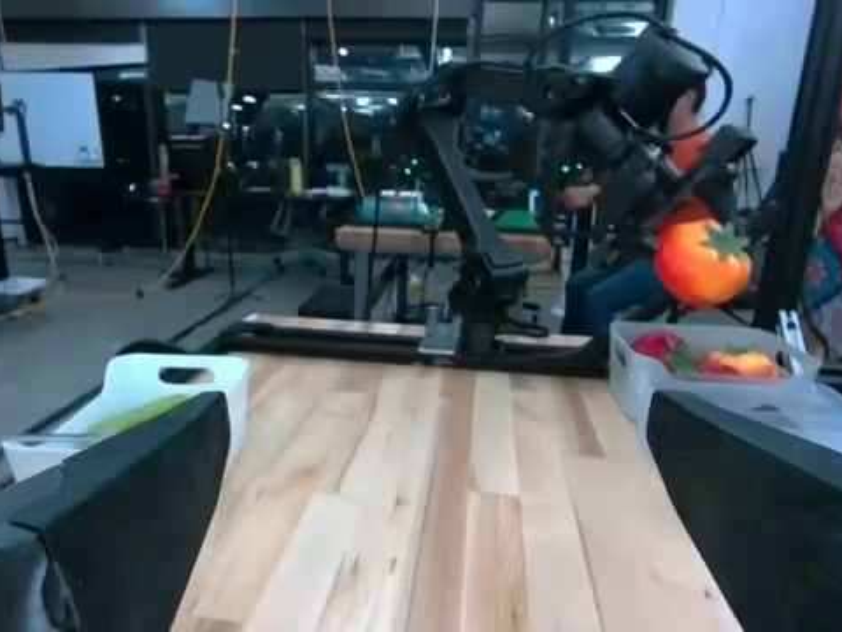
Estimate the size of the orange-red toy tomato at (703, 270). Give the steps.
Real size ≈ 7.8 cm
Opposite edges: (694, 222), (711, 306)
Apparent size = √((711 - 694)² + (306 - 222)²) = 86 px
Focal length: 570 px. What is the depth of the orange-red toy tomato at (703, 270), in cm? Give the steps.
Depth = focal length × real size / apparent size = 570 × 7.8 / 86 = 51.7 cm
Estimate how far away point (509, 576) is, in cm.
39.9
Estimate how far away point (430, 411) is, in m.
0.66
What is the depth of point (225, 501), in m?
0.48
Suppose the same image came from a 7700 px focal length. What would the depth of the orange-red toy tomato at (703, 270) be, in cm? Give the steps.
Depth = focal length × real size / apparent size = 7700 × 7.8 / 86 = 698.4 cm
